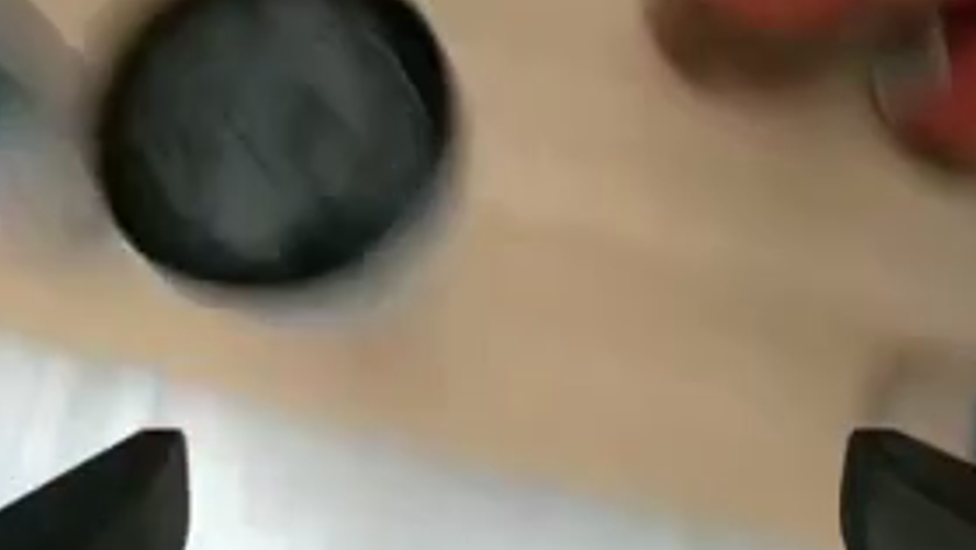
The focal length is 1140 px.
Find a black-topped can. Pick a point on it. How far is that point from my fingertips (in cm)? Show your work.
Where the fingertips would meet: at (506, 477), depth ≈ 11.0 cm
Black-topped can: at (278, 124), depth ≈ 17.2 cm
Forward = object depth - fingertip depth = 17.2 - 11.0 = 6.2 cm
Right of the fingertips ≈ -2.9 cm
Down from the fingertips ≈ -4.2 cm
Straight-line distance = √(forward² + right² + down²) = √(6.2² + (-2.9)² + (-4.2)²) = 8.0 cm
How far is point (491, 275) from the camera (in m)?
0.318
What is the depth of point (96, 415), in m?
0.358
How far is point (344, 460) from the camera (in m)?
0.357
